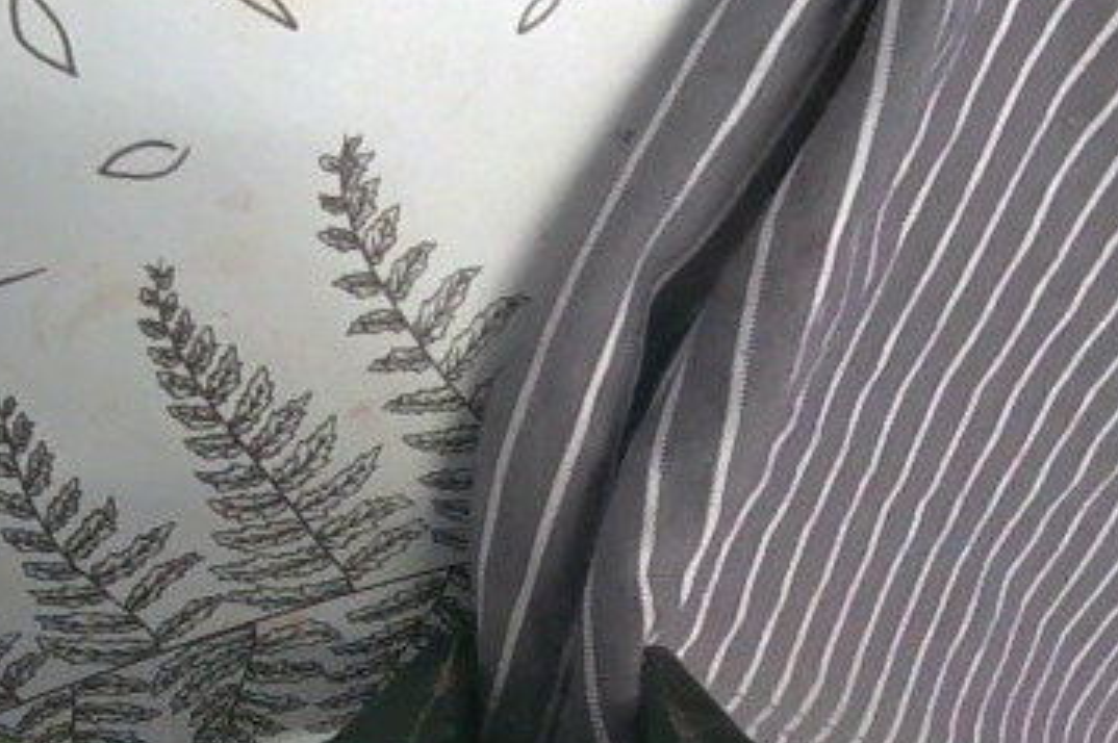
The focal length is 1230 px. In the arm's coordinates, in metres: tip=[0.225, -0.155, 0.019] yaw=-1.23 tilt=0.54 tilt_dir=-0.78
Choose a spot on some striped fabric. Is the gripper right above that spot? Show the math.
Striped fabric: pixel (1100, 204)
Spot straight below the gripper: (548, 668)
Gap right in the image ≈ 0.075 m
Gap up in the image ≈ 0.046 m
Image right, in the arm's axes = (cos(yaw), sin(yaw)) = (cos(-1.23), sin(-1.23)) = (0.334, -0.942)
Image up, in the arm's axes = (-sin(yaw), cos(yaw)) = (0.942, 0.334)
Move = gap right · image right + gap up · image up = 0.075 · (0.334, -0.942) + 0.046 · (0.942, 0.334) = (0.068, -0.055) m
Goal = tip + move = (0.225, -0.155) + (0.068, -0.055) = (0.293, -0.210) m
Length of the move = √(0.068² + (-0.055)²) = 0.087 m
Lined up (within 0.02 m)? 0.087 ≥ 0.02, so no
